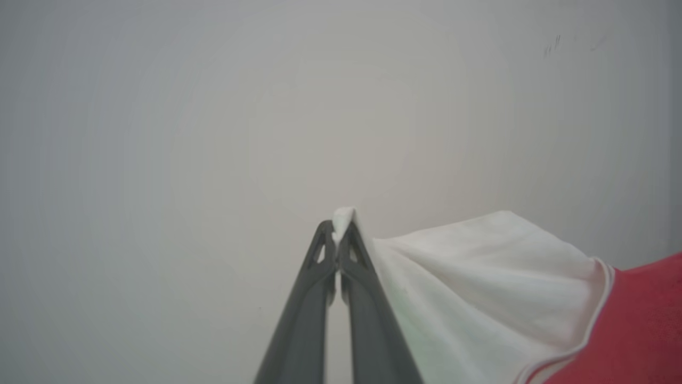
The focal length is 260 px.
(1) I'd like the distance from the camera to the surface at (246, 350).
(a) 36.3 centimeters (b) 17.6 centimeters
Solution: a
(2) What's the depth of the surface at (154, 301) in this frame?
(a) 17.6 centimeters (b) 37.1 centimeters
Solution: b
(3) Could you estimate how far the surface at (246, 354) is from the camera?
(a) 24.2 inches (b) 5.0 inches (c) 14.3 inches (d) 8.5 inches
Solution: c
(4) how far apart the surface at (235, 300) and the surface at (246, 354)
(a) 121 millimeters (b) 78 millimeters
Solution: b
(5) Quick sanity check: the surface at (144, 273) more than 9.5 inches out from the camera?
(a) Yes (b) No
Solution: a
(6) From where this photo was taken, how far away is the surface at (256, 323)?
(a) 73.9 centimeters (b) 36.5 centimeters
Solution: b
